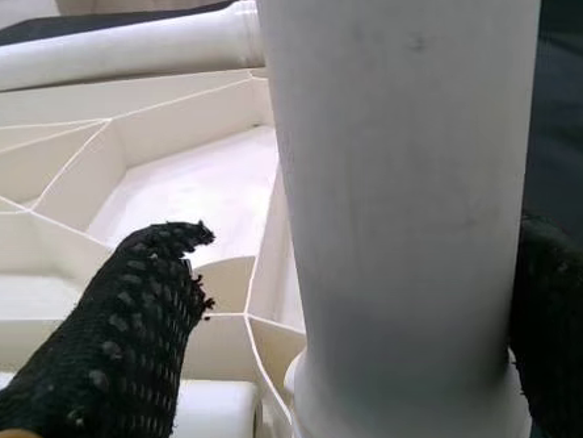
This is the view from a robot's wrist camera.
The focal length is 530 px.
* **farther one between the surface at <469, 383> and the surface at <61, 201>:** surface at <61, 201>
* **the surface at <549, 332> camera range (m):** 0.075
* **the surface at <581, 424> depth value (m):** 0.068
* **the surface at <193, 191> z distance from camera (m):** 0.288
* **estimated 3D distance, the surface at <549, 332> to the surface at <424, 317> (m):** 0.019
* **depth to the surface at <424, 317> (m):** 0.071
